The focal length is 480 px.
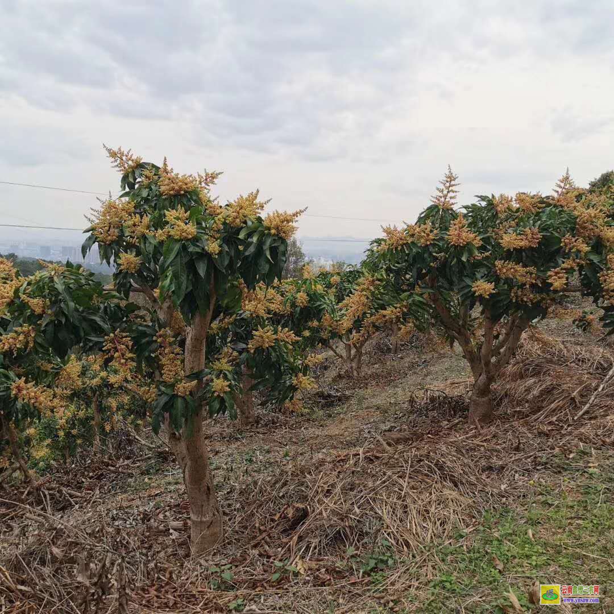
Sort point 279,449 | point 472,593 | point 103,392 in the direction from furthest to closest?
point 103,392 → point 279,449 → point 472,593

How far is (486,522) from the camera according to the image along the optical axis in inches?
112

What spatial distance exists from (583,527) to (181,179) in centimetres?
296

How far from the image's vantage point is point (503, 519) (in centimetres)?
286

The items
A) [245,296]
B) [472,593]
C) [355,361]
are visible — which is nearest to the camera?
[472,593]

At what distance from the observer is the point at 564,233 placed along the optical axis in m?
3.71

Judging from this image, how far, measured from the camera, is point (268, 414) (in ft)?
24.9

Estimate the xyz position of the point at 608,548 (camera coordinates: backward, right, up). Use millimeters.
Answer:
(-2434, 1535, -1234)

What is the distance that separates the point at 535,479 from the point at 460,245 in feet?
5.75

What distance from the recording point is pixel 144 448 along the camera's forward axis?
6.44 metres

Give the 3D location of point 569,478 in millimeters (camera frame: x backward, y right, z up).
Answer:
(-3229, 1779, -1160)

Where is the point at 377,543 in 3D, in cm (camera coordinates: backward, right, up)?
(-279, 41, -138)

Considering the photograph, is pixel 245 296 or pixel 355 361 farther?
pixel 355 361

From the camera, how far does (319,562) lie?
2.75 meters

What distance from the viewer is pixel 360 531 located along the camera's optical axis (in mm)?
2949

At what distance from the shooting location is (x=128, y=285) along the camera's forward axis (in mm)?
2850

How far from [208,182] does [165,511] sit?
2.76m

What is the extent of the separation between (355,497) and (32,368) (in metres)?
2.22

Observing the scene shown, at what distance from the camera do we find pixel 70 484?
5242mm

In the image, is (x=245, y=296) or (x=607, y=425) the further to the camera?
(x=607, y=425)

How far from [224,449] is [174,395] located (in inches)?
127

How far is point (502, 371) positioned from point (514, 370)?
184 mm

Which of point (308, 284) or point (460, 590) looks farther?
point (308, 284)
